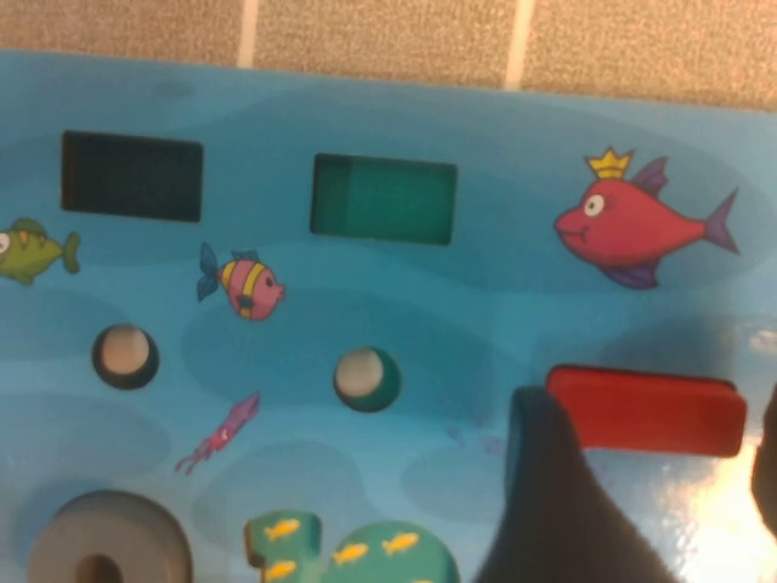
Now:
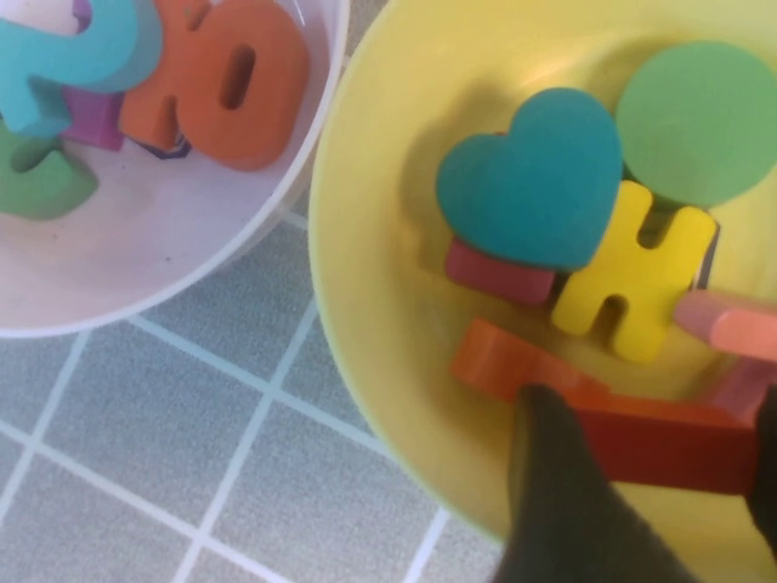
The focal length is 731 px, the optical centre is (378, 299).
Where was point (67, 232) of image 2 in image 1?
out of view
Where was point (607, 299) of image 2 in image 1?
out of view
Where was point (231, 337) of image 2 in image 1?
out of view
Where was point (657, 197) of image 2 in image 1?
out of view
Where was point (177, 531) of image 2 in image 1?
out of view
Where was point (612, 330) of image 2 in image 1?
out of view
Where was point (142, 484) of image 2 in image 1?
out of view
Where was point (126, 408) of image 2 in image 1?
out of view
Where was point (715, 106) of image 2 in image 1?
out of view
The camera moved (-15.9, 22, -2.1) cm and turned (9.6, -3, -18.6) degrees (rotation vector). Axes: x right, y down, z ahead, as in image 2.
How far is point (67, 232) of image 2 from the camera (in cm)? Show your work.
Same point in image 1: out of view, so can't triangulate
Depth by eye ≈ 17.8 cm
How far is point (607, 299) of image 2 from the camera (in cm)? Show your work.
Same point in image 1: out of view, so can't triangulate
Depth by eye ≈ 15.6 cm
